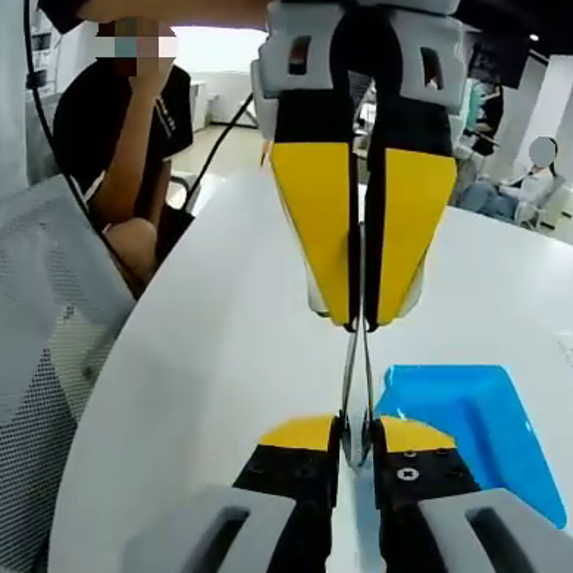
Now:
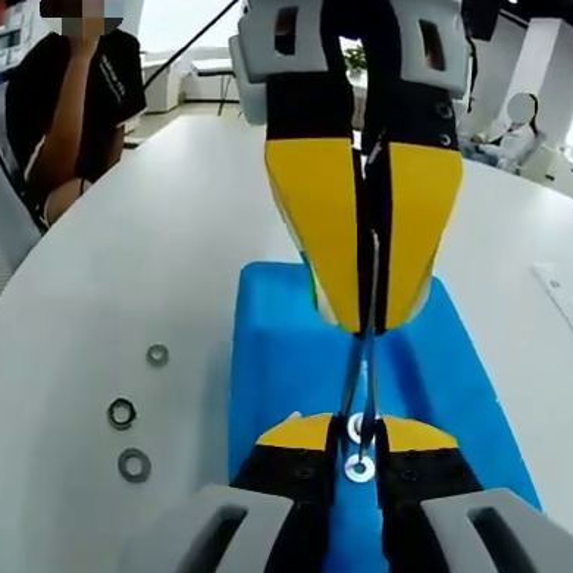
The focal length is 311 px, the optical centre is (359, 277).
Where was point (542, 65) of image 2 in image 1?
[561, 103]
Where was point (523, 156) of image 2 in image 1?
[543, 199]
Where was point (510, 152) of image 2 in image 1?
[530, 195]
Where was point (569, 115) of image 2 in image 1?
out of view
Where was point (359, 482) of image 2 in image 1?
hidden
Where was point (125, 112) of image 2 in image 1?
[174, 146]
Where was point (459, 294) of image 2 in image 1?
[506, 367]
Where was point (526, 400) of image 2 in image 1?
[551, 445]
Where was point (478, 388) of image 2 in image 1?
[529, 442]
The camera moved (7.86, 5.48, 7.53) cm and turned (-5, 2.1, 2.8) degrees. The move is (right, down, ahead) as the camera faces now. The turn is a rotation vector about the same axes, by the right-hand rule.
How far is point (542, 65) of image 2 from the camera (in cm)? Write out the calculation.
In image 1: (561, 103)
Lens distortion: too large to triangulate
Estimated depth: about 280.3 cm
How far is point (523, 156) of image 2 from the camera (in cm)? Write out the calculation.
In image 1: (543, 199)
Lens distortion: too large to triangulate
Estimated depth: about 198.0 cm
